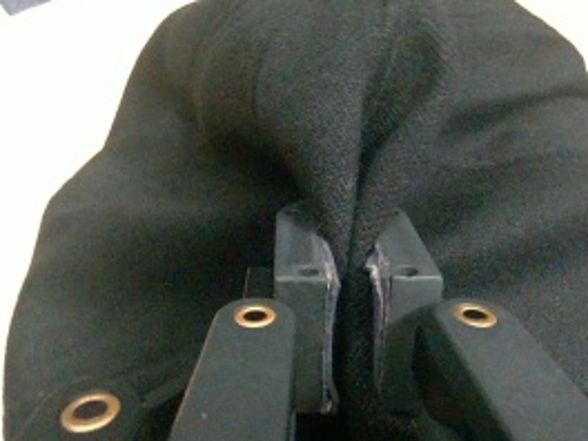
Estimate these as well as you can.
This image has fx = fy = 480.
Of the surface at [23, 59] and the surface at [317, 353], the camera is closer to the surface at [317, 353].
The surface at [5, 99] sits 0.294 m from the camera.
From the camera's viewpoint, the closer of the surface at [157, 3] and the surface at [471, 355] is the surface at [471, 355].
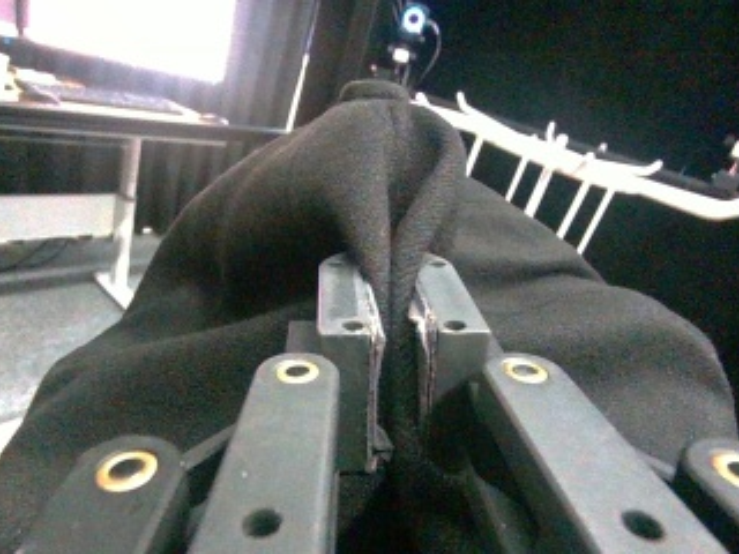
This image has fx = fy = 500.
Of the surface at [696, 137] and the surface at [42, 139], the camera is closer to the surface at [696, 137].
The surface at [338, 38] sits 1.320 m from the camera.
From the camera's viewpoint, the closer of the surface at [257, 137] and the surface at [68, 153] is the surface at [257, 137].
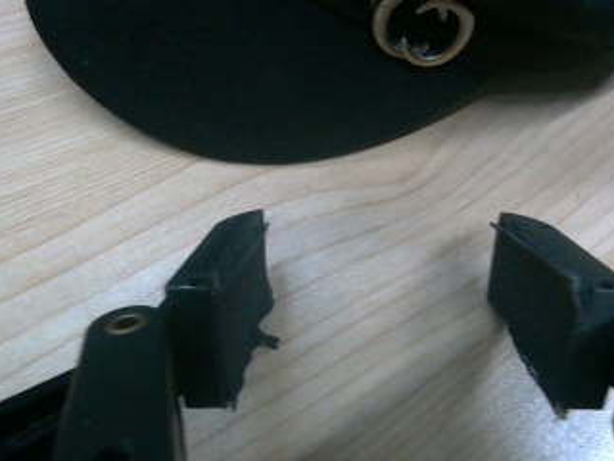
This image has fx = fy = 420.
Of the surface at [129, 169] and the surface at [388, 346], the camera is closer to the surface at [388, 346].
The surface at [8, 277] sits 0.128 m from the camera.
